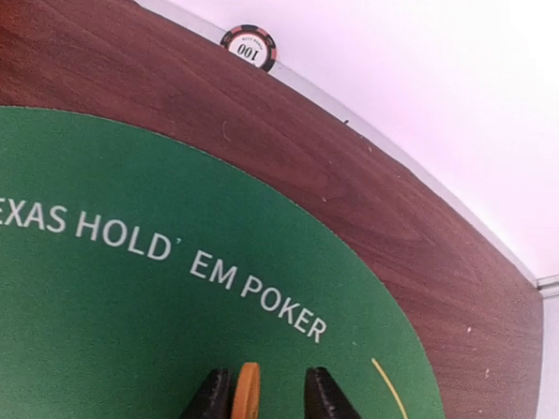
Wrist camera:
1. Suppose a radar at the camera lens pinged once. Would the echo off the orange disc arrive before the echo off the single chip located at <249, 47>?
yes
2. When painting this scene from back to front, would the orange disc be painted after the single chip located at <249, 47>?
yes
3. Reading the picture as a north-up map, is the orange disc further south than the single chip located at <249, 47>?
yes
